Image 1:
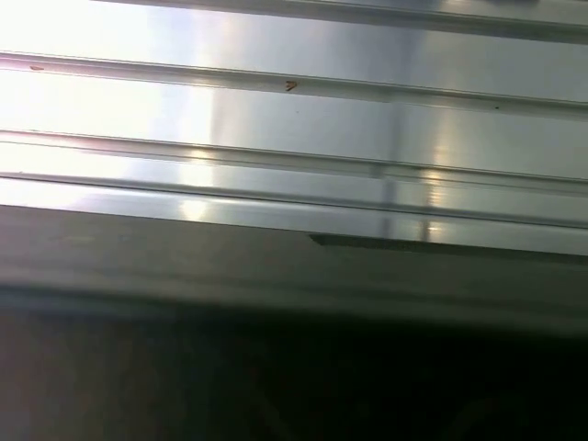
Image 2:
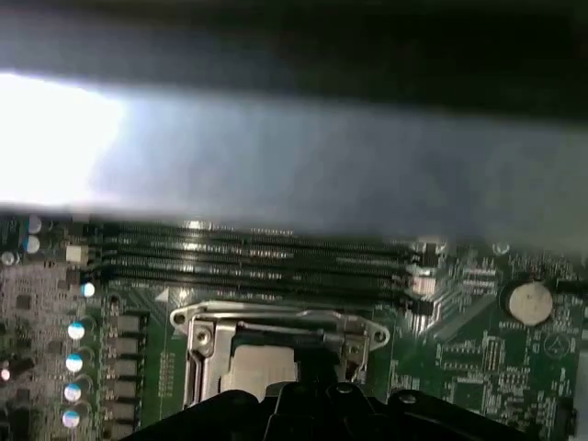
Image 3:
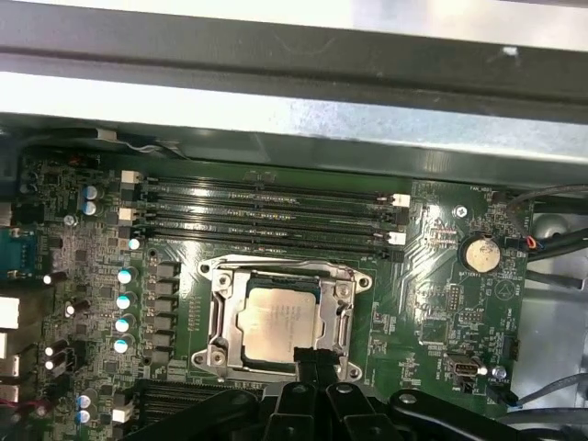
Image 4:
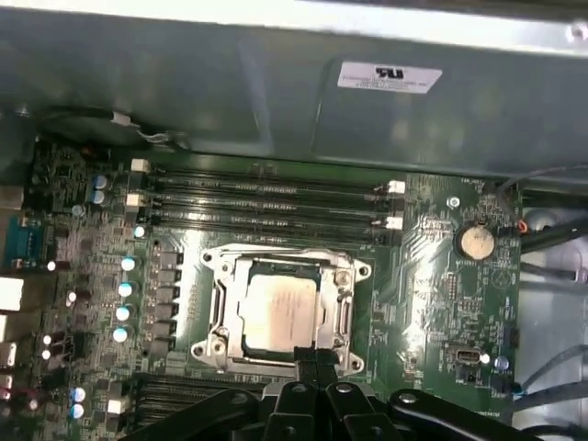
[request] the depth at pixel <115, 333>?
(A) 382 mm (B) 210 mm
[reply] B
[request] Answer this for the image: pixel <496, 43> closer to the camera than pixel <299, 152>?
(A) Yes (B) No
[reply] A
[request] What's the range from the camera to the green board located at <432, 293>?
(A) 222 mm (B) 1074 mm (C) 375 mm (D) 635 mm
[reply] A
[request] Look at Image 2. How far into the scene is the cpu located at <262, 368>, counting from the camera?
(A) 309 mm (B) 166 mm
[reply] B
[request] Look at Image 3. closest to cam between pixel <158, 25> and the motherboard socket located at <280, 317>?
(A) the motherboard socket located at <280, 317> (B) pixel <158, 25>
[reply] B
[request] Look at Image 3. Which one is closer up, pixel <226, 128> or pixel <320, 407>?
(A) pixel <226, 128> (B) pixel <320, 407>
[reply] A
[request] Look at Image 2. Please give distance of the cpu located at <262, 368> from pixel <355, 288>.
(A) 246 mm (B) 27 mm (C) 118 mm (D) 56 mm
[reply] D
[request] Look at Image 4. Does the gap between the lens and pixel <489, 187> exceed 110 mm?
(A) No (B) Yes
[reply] B
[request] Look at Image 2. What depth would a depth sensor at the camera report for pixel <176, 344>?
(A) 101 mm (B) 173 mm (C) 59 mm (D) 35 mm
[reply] B
